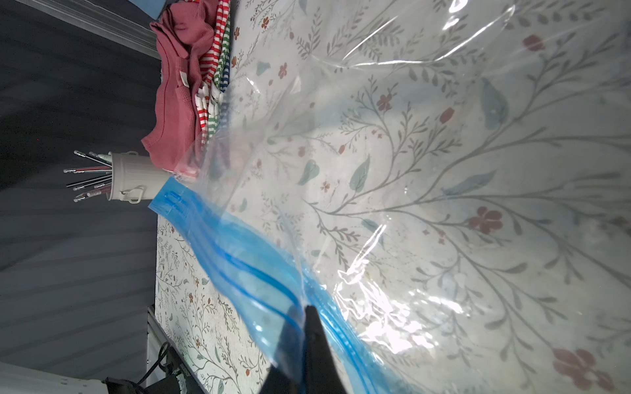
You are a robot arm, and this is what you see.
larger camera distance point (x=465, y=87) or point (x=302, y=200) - Point (x=302, y=200)
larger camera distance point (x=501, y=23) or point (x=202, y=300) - Point (x=202, y=300)
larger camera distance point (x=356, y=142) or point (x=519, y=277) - Point (x=356, y=142)
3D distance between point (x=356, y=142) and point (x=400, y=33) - 0.083 m
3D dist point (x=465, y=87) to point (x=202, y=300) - 0.461 m
